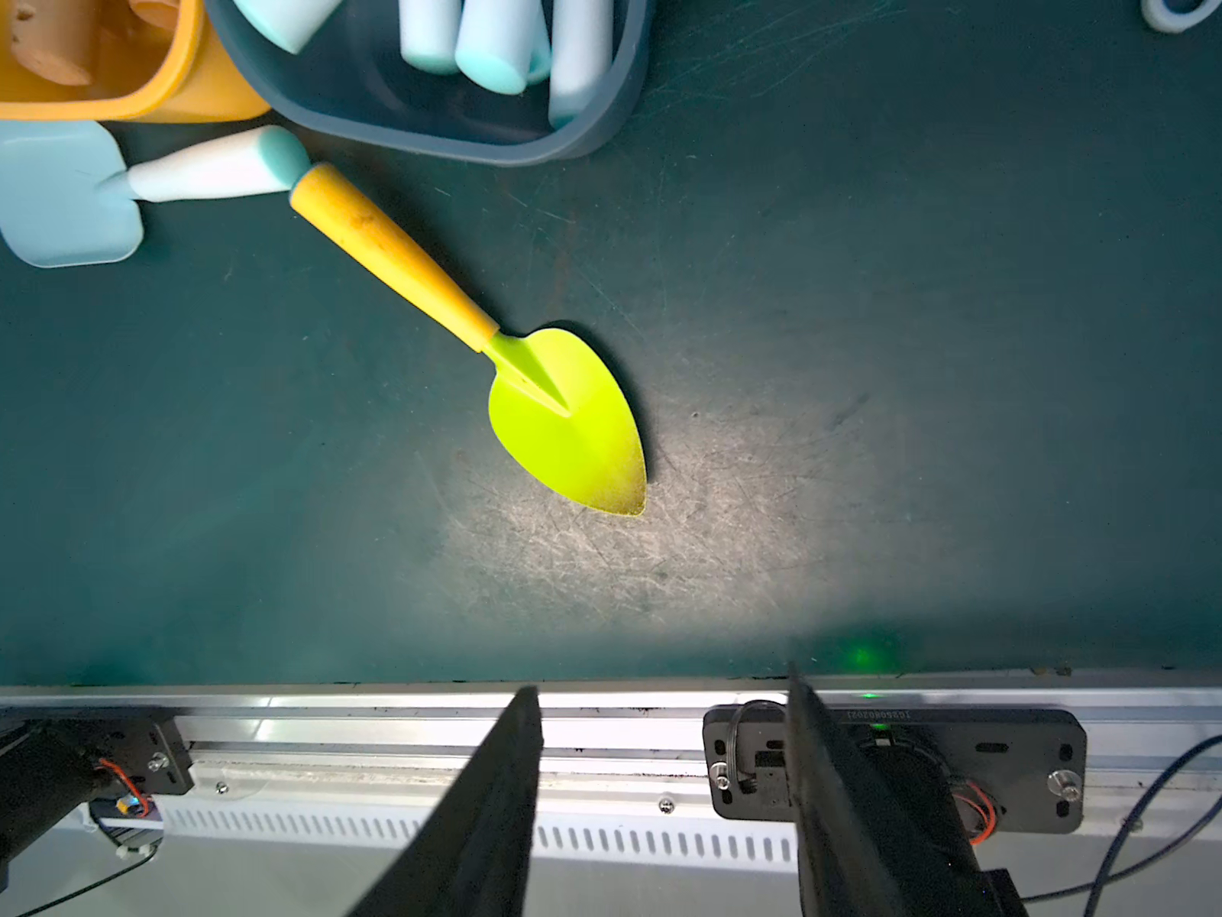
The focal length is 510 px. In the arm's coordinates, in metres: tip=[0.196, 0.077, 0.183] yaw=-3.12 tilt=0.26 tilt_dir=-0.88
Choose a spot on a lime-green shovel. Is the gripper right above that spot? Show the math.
Lime-green shovel: pixel (563, 422)
Going straight down, the gripper lands at: (721, 445)
Gap right in the image: about -0.083 m
Gap up in the image: about 0.010 m
Image right, in the arm's axes = (cos(yaw), sin(yaw)) = (cos(-3.12), sin(-3.12)) = (-1.000, -0.022)
Image up, in the arm's axes = (-sin(yaw), cos(yaw)) = (0.022, -1.000)
Move = gap right * image right + gap up * image up = -0.083 * (-1.000, -0.022) + 0.010 * (0.022, -1.000) = (0.083, -0.008) m
Goal = tip + move = (0.196, 0.077) + (0.083, -0.008) = (0.279, 0.069) m
Distance to move = sqrt(0.083^2 + (-0.008)^2) = 0.083 m
Lined up (within 0.02 m)? 0.083 >= 0.02, so no
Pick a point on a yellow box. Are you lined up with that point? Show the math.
Yellow box: pixel (166, 78)
Going straight down, the gripper lands at: (721, 445)
Gap right in the image: about -0.211 m
Gap up in the image: about 0.144 m
Image right, in the arm's axes = (cos(yaw), sin(yaw)) = (cos(-3.12), sin(-3.12)) = (-1.000, -0.022)
Image up, in the arm's axes = (-sin(yaw), cos(yaw)) = (0.022, -1.000)
Move = gap right * image right + gap up * image up = -0.211 * (-1.000, -0.022) + 0.144 * (0.022, -1.000) = (0.214, -0.139) m
Goal = tip + move = (0.196, 0.077) + (0.214, -0.139) = (0.410, -0.062) m
Distance to move = sqrt(0.214^2 + (-0.139)^2) = 0.255 m
Lined up (within 0.02 m)? 0.255 >= 0.02, so no
